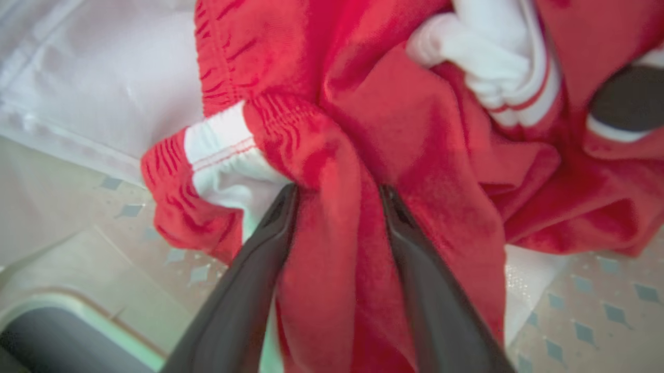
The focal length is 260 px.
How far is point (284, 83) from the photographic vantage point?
9.8 centimetres

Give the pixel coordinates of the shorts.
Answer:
[332,129]

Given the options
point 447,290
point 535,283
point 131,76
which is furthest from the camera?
point 535,283

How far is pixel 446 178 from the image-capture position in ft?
0.312

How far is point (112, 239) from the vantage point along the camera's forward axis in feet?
0.279

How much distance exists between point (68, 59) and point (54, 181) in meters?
0.038

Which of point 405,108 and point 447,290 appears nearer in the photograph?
point 447,290

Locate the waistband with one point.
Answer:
(218,151)

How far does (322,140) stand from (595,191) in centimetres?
9.4

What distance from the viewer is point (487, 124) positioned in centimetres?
9.6

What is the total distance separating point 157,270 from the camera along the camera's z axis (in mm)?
92

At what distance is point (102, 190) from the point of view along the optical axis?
0.087 m

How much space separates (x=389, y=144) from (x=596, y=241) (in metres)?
0.082

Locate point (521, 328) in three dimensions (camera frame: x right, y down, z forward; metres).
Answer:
(0.083, 0.066, 0.107)

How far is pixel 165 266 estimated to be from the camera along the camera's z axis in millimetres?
94

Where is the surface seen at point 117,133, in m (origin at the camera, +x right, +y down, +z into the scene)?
(-0.078, -0.016, 0.089)

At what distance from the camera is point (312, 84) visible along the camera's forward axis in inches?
3.91

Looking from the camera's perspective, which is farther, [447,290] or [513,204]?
[513,204]

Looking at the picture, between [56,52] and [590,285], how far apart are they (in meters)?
0.212
